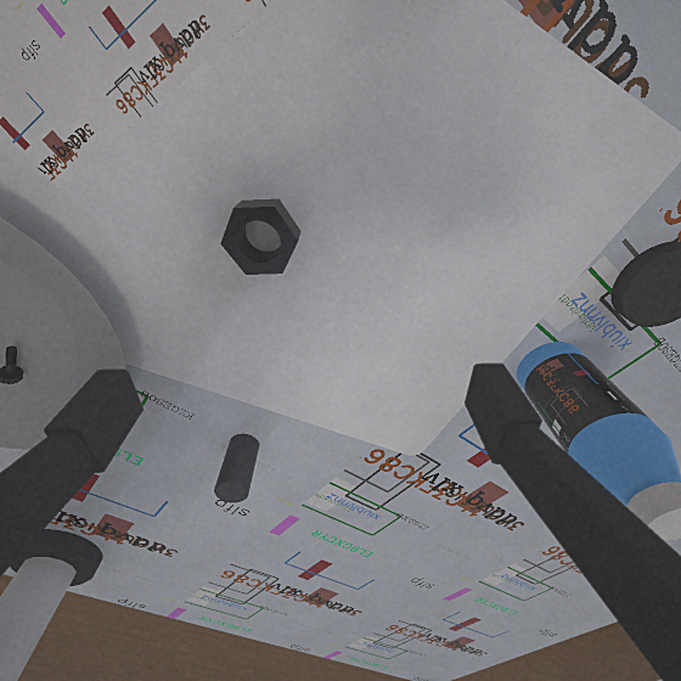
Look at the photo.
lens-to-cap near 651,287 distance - 9.1 inches.
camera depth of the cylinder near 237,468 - 11.2 inches.
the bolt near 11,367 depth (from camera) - 10.1 inches.
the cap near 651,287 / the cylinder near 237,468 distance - 12.5 inches.
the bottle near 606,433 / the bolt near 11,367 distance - 15.4 inches.
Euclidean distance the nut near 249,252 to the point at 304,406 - 5.5 inches.
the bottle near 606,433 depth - 7.8 inches.
